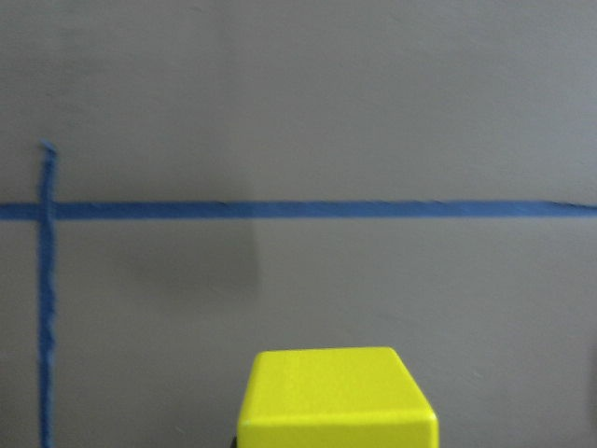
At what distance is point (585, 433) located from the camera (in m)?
0.261

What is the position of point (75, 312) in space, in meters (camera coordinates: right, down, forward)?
(-0.117, 0.045, 0.227)

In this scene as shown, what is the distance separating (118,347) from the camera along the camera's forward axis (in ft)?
0.752

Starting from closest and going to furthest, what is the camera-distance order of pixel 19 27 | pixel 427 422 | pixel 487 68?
pixel 427 422 < pixel 19 27 < pixel 487 68

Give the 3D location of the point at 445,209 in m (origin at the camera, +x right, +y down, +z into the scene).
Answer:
(0.083, -0.010, 0.247)

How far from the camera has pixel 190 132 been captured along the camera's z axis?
227 millimetres

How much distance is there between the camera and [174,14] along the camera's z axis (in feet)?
0.734

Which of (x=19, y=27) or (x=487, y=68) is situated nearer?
(x=19, y=27)

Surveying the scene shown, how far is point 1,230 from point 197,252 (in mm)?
100

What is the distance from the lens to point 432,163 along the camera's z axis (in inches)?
9.55

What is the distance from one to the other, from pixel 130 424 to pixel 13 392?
0.203 feet

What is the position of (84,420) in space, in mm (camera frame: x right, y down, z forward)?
(-115, 104, 231)

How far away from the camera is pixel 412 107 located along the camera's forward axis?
0.239 m

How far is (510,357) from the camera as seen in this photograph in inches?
9.92

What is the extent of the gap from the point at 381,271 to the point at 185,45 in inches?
6.28

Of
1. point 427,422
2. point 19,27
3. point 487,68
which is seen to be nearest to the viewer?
point 427,422

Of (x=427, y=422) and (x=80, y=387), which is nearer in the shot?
(x=427, y=422)

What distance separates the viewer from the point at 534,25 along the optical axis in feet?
0.803

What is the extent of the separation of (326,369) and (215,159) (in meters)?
0.135

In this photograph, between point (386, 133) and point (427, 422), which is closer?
point (427, 422)

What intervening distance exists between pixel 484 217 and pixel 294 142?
0.385ft

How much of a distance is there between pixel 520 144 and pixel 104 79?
0.751 ft

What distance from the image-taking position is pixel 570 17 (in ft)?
0.811
